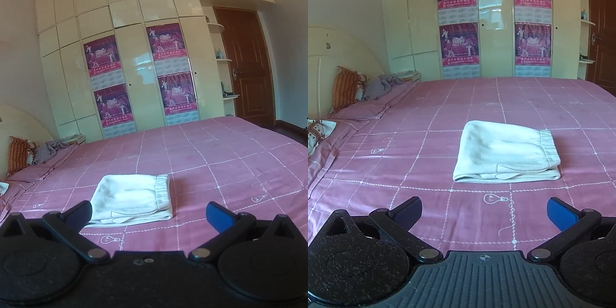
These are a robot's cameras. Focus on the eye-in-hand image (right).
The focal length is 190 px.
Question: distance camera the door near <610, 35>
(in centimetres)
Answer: 186.8

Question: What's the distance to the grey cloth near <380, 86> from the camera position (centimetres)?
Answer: 115.6

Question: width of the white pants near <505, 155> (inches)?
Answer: 11.0

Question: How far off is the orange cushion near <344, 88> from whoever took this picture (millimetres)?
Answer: 931

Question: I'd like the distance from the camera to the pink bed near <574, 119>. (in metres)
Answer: 0.745

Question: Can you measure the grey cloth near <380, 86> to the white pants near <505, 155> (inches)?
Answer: 44.2

